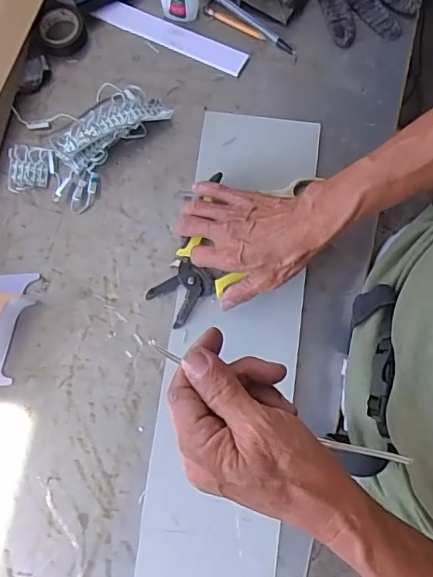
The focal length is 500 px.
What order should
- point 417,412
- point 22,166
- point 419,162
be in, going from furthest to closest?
point 22,166
point 419,162
point 417,412

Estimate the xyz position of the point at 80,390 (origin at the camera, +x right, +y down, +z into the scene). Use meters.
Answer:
(-0.145, 0.109, 0.542)

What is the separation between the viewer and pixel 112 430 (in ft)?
1.746

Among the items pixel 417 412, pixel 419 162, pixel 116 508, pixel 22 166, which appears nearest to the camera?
pixel 417 412

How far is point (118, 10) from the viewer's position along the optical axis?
24.14 inches

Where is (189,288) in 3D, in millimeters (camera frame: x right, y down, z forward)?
(-29, 0, 544)

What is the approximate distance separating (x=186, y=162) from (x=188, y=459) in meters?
0.381

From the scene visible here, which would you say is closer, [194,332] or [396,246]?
[396,246]

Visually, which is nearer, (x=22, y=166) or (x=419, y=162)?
(x=419, y=162)

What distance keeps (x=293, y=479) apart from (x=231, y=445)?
1.49 inches

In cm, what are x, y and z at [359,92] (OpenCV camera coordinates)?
(17.1, -23.5, 59.0)

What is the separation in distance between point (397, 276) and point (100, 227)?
0.333 meters

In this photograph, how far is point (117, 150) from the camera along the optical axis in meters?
0.594

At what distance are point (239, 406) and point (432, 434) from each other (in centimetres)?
12.6

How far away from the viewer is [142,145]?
0.591 meters

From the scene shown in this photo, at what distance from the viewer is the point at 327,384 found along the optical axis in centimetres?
58.2

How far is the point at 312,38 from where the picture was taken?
1.985 ft

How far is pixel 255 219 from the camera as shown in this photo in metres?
0.466

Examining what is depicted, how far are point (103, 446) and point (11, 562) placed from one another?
0.140 m

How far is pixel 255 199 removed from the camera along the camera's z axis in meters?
0.478

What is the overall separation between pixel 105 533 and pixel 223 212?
1.128 feet

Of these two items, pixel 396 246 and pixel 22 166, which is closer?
pixel 396 246

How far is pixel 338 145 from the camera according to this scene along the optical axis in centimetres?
58.4
